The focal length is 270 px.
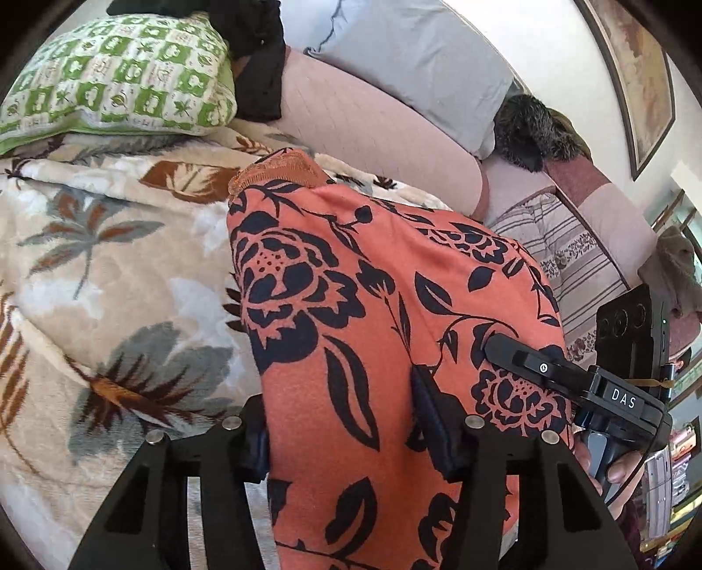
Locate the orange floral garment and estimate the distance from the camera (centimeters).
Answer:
(373, 307), 10.6 centimeters

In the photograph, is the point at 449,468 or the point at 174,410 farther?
the point at 174,410

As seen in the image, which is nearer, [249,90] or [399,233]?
[399,233]

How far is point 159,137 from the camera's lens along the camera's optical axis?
26.7 centimetres

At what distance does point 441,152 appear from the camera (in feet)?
1.91

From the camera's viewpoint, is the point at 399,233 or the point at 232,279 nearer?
the point at 399,233

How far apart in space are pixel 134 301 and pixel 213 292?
0.241ft

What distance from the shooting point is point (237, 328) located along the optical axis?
0.21 meters

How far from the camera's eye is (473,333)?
14.7 cm

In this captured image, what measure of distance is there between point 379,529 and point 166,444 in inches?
2.94

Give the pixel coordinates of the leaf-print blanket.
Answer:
[101, 281]

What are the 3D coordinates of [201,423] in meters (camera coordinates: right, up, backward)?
(-0.092, -0.076, -0.137)

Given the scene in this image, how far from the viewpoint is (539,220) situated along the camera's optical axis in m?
0.67

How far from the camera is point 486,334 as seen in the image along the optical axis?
14.8 cm

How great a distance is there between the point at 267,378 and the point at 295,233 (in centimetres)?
6.1

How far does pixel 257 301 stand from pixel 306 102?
473 mm

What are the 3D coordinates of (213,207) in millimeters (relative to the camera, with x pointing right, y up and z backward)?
(-152, 104, -259)

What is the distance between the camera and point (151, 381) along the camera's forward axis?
143mm

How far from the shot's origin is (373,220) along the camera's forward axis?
15.8cm
